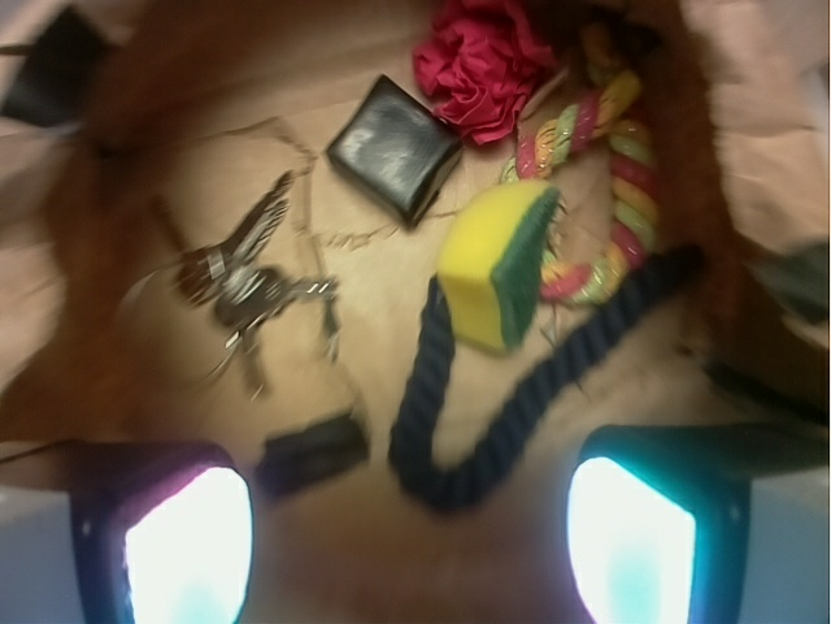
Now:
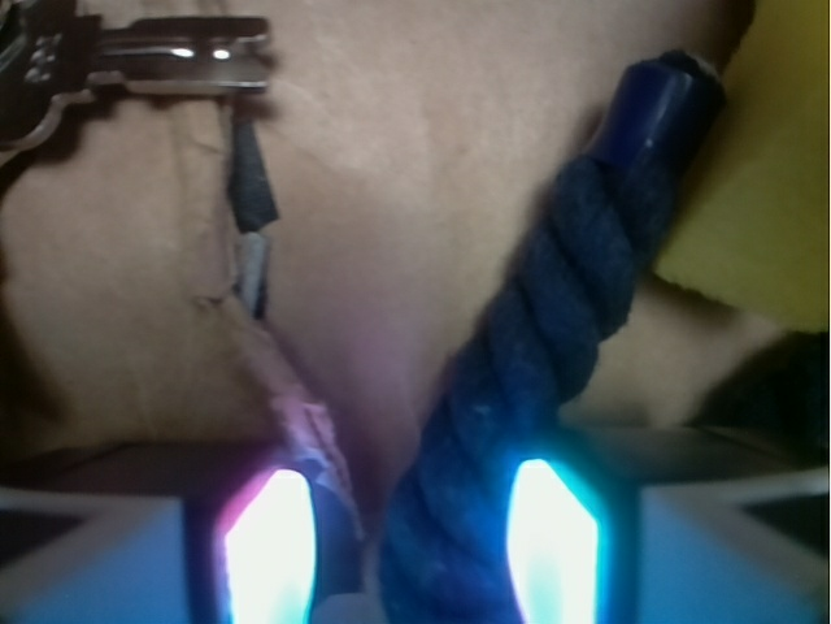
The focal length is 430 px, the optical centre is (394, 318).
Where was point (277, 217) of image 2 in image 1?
[339, 329]
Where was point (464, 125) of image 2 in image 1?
[396, 295]
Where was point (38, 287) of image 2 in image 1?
[268, 353]
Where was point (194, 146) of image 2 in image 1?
[315, 311]
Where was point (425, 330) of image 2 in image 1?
[388, 363]
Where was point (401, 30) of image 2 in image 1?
[374, 269]
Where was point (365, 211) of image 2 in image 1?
[366, 325]
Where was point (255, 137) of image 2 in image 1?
[332, 305]
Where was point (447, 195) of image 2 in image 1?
[392, 318]
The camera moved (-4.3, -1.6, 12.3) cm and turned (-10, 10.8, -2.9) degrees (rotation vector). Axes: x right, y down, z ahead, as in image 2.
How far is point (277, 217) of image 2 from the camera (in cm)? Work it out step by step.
Same point in image 1: (339, 329)
Lens distortion: small
Without the rotation = (339, 329) rotated by (10, -10.8, 2.9) degrees = (254, 247)
Parallax in y = 247 - 217 = 30 px
Pixels from centre = 247 - 318 = -71 px
Depth = (focal length × move down - pixels from centre × move ahead) / parallax = (430 × (-1.6) - (-71) × 12.3) / 30 = (-688 - (-873.3)) / 30 = 185.3 / 30 = 6.2 cm
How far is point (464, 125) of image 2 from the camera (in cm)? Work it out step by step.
Same point in image 1: (396, 295)
Lens distortion: small
Without the rotation = (396, 295) rotated by (10, -10.8, 2.9) degrees = (316, 215)
Parallax in x = 316 - 464 = -148 px
Pixels from centre = 316 - 394 = -78 px
Depth = (focal length × move right - pixels from centre × move ahead) / parallax = (430 × (-4.3) - (-78) × 12.3) / (-148) = (-1849 - (-959.4)) / (-148) = -889.6 / (-148) = 6.0 cm
